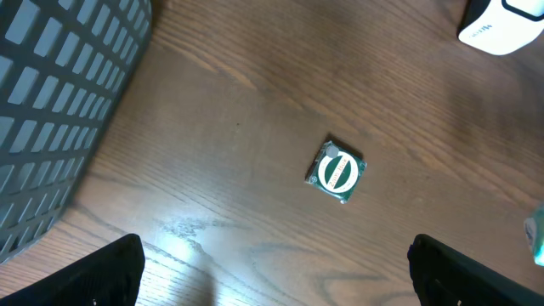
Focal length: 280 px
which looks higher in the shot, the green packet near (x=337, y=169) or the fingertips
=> The green packet near (x=337, y=169)
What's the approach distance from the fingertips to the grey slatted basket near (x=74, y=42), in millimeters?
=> 155 mm
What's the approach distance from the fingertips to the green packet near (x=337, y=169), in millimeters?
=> 259 mm
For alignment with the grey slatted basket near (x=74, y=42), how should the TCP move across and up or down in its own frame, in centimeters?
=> Left by 15.4 cm and up by 5.7 cm
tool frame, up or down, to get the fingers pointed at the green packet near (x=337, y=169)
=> Down
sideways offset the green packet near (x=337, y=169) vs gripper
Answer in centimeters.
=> Right by 8.5 cm
